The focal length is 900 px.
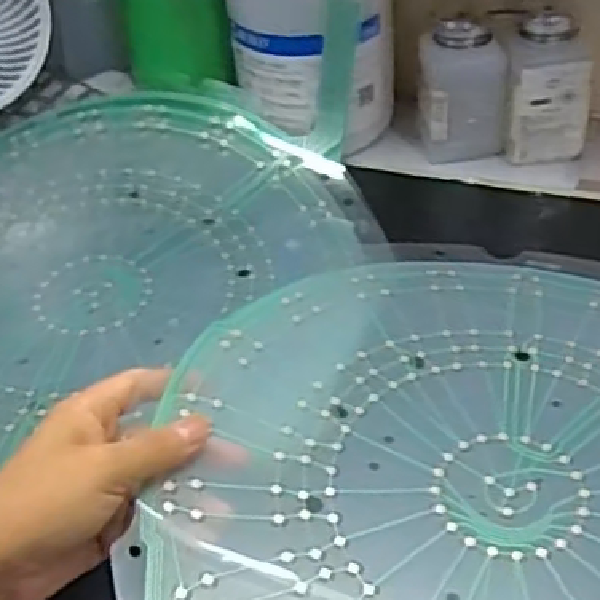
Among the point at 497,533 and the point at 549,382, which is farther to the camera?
the point at 549,382

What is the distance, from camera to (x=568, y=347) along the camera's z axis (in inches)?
19.71

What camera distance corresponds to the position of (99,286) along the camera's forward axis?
1.850ft

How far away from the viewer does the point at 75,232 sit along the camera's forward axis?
597 millimetres

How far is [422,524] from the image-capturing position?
0.42 metres

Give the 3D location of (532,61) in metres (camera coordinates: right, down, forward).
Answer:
(0.153, -0.156, 0.598)

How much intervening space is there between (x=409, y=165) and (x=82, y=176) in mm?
229

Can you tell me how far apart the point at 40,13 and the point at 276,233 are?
212 mm

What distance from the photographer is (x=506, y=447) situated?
0.45 metres

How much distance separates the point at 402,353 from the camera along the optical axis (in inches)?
19.58

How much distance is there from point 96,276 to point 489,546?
299mm

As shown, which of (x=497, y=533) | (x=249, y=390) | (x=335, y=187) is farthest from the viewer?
(x=335, y=187)

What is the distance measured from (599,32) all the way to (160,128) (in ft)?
1.03

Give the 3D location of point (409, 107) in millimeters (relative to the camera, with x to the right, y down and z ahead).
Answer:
(82, -143, 679)

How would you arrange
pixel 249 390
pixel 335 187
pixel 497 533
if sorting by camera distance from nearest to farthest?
pixel 497 533 → pixel 249 390 → pixel 335 187

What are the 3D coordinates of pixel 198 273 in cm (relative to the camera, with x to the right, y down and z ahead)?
(-6.4, -1.6, 57.0)

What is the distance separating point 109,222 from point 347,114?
177 mm

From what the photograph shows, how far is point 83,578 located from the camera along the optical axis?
1.317ft

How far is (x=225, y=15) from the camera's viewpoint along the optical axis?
24.57 inches

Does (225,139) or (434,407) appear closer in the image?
(434,407)

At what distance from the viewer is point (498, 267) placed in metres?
0.56

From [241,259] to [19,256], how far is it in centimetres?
14.4
